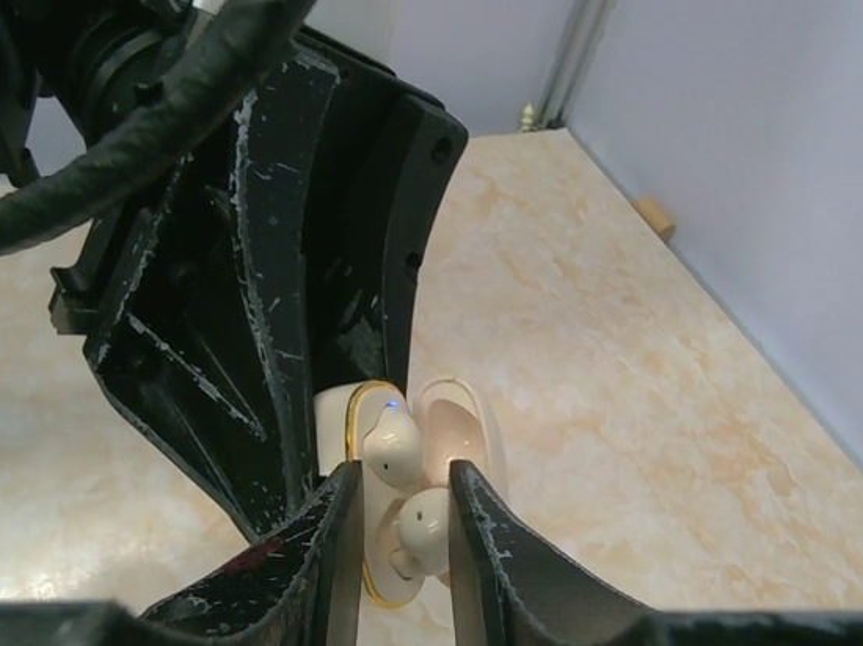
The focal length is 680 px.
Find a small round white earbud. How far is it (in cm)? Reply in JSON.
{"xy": [394, 442], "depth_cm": 15.3}
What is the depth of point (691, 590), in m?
0.464
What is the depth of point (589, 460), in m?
0.514
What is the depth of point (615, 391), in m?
0.562
